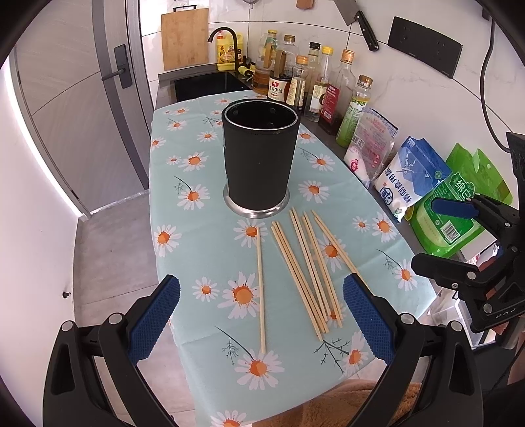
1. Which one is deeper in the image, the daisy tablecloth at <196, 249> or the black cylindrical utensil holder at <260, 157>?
The more distant is the daisy tablecloth.
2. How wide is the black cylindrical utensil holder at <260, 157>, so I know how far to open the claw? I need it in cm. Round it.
Approximately 10 cm.
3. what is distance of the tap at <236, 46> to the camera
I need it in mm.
741 mm from the camera.
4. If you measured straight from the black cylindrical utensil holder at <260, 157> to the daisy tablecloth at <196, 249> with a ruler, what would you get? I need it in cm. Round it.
My estimate is 17 cm.
